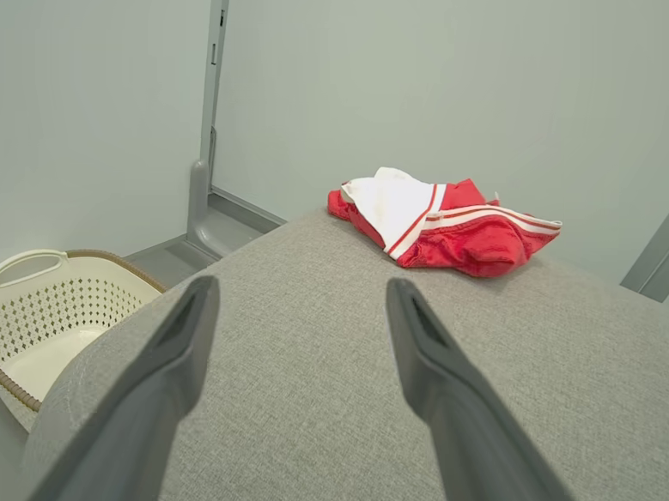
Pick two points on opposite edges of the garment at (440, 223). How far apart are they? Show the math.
Physical size: about 23.9 cm
Edges: (328, 207), (551, 240)
Size in pixels = sqrt((551 - 328)^2 + (240 - 207)^2) = 225 px
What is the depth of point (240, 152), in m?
1.085
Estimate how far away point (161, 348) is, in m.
0.082
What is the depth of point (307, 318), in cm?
31.9
